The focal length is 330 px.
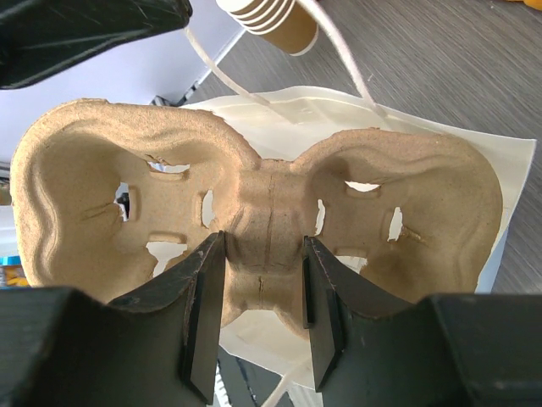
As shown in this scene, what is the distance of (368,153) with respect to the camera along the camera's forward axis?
143mm

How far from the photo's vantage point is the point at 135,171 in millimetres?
171

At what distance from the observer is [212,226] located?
169 millimetres

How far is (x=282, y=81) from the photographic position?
1.703 ft

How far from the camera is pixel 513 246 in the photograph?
1.081 feet

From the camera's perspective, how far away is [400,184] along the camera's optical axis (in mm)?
171

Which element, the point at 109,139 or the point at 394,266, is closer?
the point at 109,139

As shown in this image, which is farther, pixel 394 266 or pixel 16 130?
pixel 16 130

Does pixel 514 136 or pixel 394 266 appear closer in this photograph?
pixel 394 266

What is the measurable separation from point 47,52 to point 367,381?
5.92 inches

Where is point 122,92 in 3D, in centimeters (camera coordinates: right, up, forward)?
(-30.1, 22.1, 66.2)

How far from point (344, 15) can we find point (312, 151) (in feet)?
1.379

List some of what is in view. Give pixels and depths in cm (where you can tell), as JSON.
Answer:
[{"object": "pale blue-white paper bag", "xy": [513, 161]}, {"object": "brown pulp cup carrier", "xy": [263, 195], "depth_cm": 14.3}]

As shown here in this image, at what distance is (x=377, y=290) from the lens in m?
0.084

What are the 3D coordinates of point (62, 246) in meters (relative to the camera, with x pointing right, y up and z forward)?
(-0.093, -0.019, 0.145)

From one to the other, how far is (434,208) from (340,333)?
4.71 inches

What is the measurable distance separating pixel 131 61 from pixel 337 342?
2.226ft

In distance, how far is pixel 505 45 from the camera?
0.354 metres
